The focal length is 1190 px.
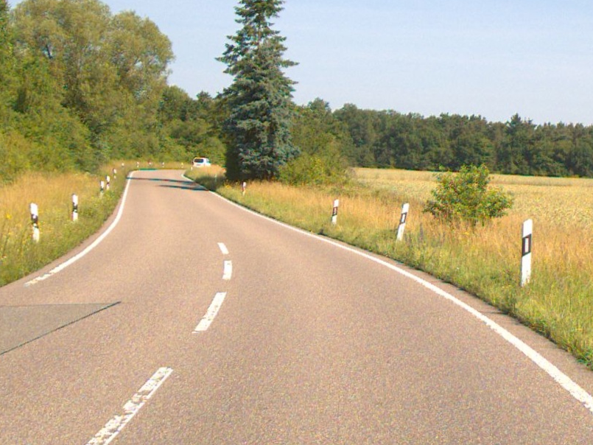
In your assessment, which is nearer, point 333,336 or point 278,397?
point 278,397

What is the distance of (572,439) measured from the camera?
271 inches

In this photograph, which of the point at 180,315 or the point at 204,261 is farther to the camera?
the point at 204,261

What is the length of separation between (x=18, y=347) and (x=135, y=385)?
2.63 meters

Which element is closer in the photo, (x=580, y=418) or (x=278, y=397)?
(x=580, y=418)

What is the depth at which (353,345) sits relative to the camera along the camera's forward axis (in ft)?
35.9

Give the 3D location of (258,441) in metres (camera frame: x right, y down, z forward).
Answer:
(-0.22, 1.21, 7.07)

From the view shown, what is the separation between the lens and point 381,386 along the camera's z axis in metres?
8.80

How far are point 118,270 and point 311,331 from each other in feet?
29.4

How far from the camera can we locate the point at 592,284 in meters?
14.8

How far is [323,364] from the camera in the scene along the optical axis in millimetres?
9891

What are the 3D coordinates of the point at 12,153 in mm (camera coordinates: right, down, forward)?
(-13134, -3099, 57673)

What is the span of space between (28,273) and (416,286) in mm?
6483

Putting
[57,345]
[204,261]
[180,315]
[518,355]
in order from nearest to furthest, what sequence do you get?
1. [518,355]
2. [57,345]
3. [180,315]
4. [204,261]

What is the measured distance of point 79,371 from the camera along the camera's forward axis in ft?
32.3

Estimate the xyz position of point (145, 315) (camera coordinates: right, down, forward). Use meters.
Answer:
(-1.67, 0.99, 13.67)

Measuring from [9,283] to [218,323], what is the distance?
21.0 feet

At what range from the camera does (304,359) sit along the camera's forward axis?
33.3ft

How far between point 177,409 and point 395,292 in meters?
7.92

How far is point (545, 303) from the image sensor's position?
516 inches

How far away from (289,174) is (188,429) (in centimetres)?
6567

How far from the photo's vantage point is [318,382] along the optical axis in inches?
357

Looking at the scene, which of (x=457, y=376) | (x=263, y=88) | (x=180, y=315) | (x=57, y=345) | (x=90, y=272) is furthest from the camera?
(x=263, y=88)
